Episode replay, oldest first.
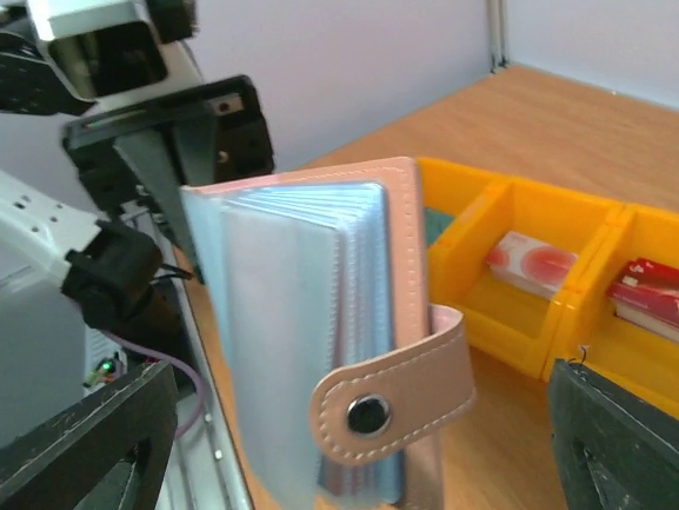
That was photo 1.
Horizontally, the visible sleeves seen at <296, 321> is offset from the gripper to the left.
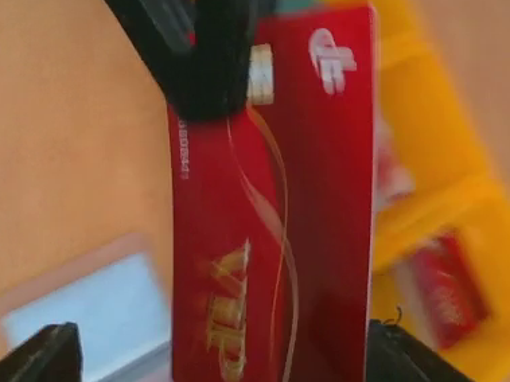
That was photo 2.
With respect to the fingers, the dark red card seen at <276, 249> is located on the right.
